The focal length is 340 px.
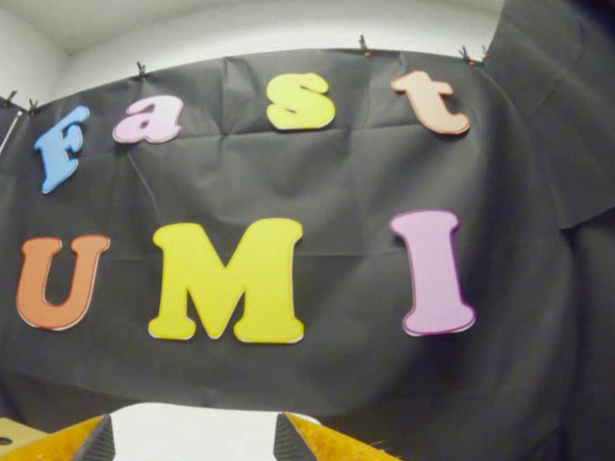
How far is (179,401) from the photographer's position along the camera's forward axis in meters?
0.603

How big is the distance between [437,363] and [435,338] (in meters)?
0.061

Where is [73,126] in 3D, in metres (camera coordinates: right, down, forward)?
(-0.807, -0.482, 0.949)

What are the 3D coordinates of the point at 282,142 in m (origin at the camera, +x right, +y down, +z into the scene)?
(-0.054, -0.268, 0.867)

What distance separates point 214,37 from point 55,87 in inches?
48.26

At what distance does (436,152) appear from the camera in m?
0.800

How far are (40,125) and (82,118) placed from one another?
0.247 meters

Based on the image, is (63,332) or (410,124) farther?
(410,124)

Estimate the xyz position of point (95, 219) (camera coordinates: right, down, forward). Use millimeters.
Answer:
(-587, -54, 797)

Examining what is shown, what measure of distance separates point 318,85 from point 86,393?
1182mm

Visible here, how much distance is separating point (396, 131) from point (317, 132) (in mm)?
215

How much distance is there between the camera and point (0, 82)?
4.066 ft

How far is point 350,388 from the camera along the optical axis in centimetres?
61.4

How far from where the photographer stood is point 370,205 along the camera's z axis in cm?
77.8

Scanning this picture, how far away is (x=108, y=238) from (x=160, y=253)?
0.178 metres

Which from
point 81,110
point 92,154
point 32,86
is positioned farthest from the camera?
point 32,86

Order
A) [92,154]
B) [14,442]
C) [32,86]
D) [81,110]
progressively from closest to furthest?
1. [14,442]
2. [92,154]
3. [81,110]
4. [32,86]

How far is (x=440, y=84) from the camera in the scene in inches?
34.59

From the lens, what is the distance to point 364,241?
74.0cm

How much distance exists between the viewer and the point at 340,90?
93.3cm

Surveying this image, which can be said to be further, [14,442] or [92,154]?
[92,154]

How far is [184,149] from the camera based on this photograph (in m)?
0.872

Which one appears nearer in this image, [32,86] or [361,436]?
[361,436]
